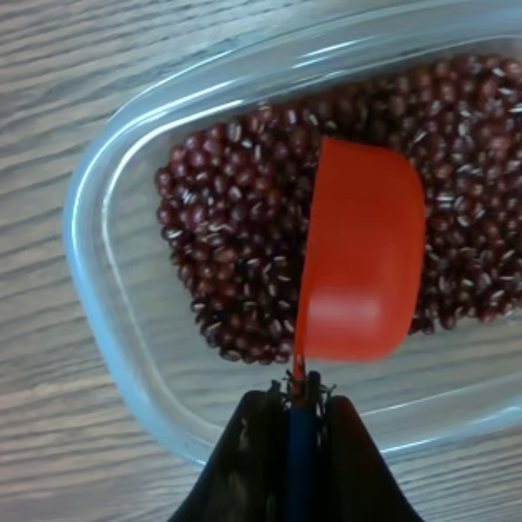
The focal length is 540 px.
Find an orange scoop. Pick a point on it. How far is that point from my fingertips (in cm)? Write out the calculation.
Where the fingertips would meet: at (313, 423), depth ~ 9.5 cm
Orange scoop: at (369, 204), depth ~ 14.3 cm
Ahead = object depth - fingertip depth = 14.3 - 9.5 = 4.8 cm
Right of the fingertips ~ 1.5 cm
Down from the fingertips ~ -4.0 cm
Straight-line distance = sqrt(ahead**2 + right**2 + down**2) = sqrt(4.8**2 + 1.5**2 + (-4.0)**2) = 6.4 cm
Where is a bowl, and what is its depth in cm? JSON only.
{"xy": [472, 377], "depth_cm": 23.6}
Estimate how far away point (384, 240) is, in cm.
14.1
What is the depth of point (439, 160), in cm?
17.8
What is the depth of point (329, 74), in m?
0.173
